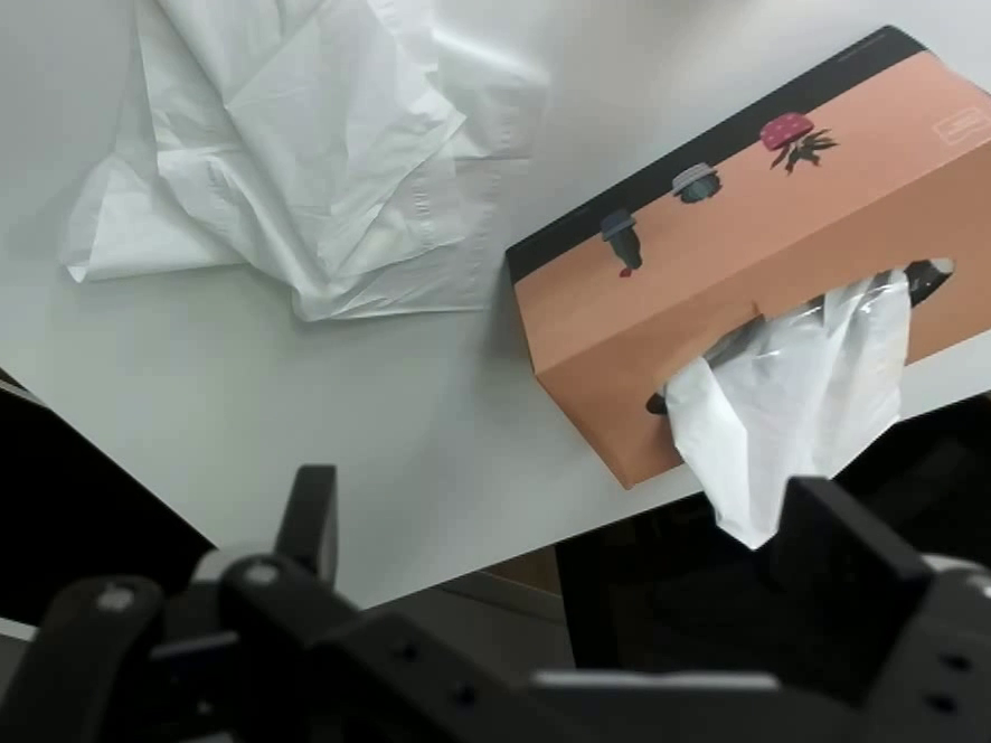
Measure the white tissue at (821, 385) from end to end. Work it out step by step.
Physical size ≈ 13.1 cm
Opposite edges: (695, 476), (910, 322)
Size in pixels = √((910 − 695)² + (476 − 322)²) = 264 px
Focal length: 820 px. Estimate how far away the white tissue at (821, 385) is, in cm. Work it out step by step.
Distance from the camera = focal length × physical size / size in pixels = 820 × 13.1 / 264 = 40.7 cm
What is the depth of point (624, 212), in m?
0.472
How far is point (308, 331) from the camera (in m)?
0.560
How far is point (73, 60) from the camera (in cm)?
43.4
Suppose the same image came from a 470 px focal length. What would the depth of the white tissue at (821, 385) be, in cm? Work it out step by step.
Distance from the camera = focal length × physical size / size in pixels = 470 × 13.1 / 264 = 23.3 cm
